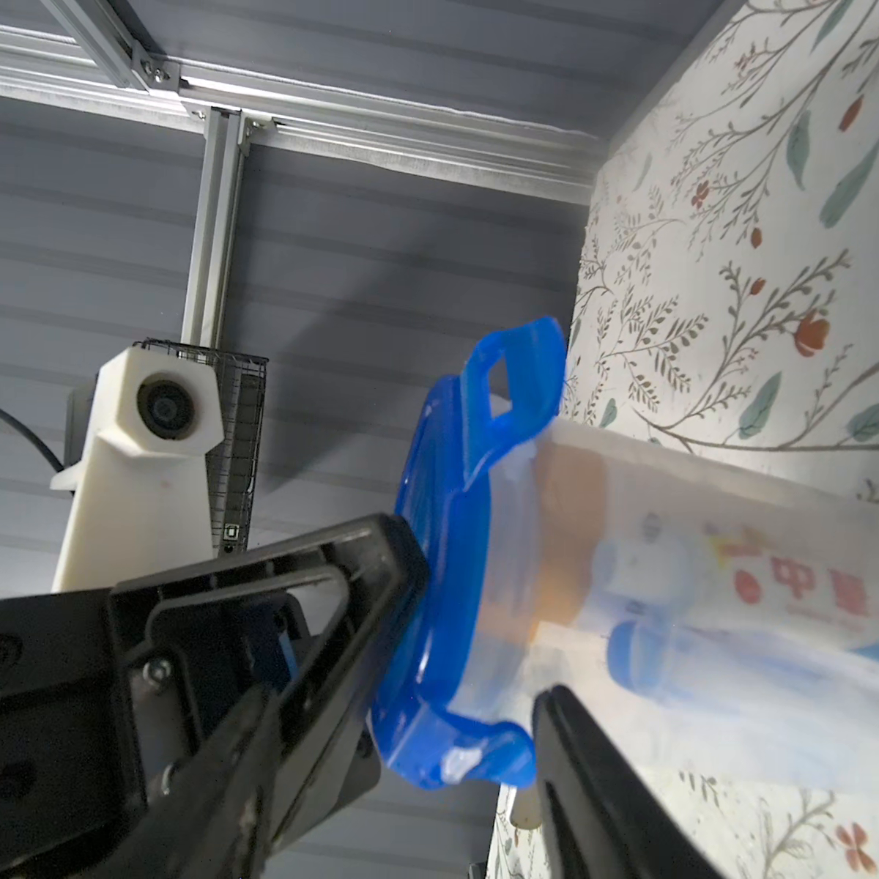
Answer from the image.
Figure out the distance from the fingertips to the blue lid at (483, 434). Report lengths in mm.
The fingertips are 52 millimetres from the blue lid at (483, 434).
